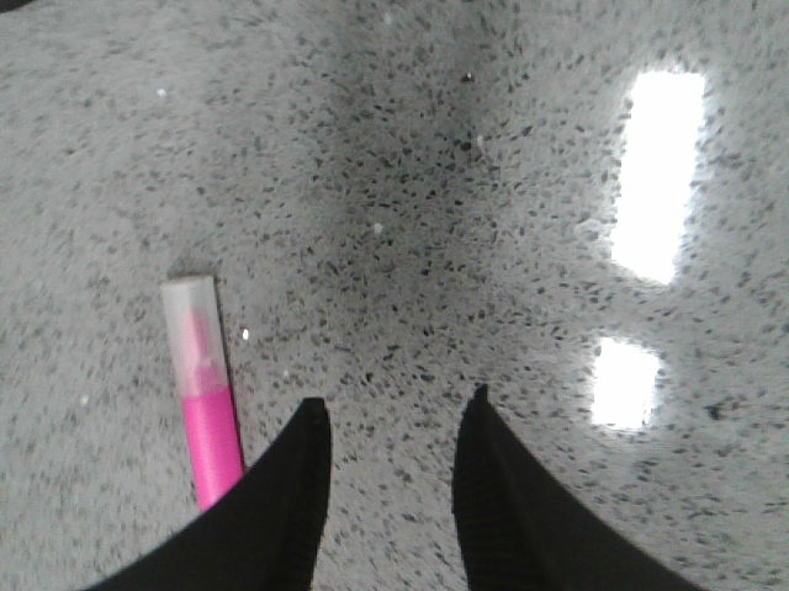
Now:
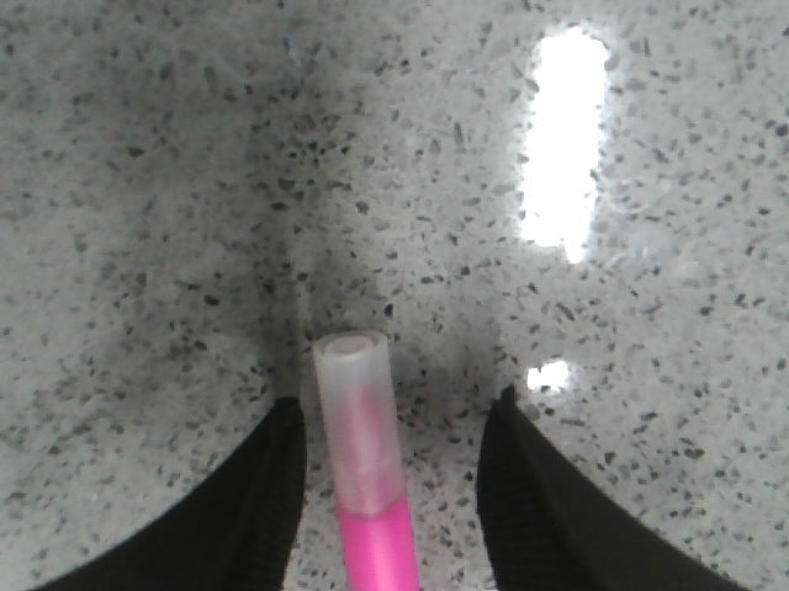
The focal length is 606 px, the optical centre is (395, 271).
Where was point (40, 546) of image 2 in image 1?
[14, 415]
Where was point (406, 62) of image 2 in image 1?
[225, 99]
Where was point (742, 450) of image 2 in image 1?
[458, 376]
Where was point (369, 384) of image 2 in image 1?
[197, 309]
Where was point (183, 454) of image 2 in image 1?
[98, 357]
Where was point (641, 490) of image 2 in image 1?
[391, 403]
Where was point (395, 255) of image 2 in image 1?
[223, 226]
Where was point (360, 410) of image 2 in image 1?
[190, 325]
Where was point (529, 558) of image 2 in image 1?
on the gripper
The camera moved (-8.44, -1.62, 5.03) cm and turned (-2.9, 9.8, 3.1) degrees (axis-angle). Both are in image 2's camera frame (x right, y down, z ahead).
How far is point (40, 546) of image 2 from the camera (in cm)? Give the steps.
Match in image 1: (14, 415)
Lens distortion: small
With the camera's turn undone = (14, 415) rotated by (2.9, -9.8, -3.1) degrees = (-134, 426)
Parallax in x = -134 - 40 = -174 px
Pixels from centre = -134 - 395 = -529 px
Depth = (focal length · move right - pixels from centre · move ahead) / parallax = (606 · (-8.44) - (-529) · 5.03) / (-174) = (-5114.64 - (-2660.87)) / (-174) = -2453.77 / (-174) = 14.1 cm
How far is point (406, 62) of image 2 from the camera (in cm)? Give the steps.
Match in image 1: (225, 99)
Lens distortion: small
With the camera's turn undone = (225, 99) rotated by (2.9, -9.8, -3.1) degrees = (91, 65)
Parallax in x = 91 - 406 = -315 px
Pixels from centre = 91 - 395 = -304 px
Depth = (focal length · move right - pixels from centre · move ahead) / parallax = (606 · (-8.44) - (-304) · 5.03) / (-315) = (-5114.64 - (-1529.12)) / (-315) = -3585.52 / (-315) = 11.4 cm
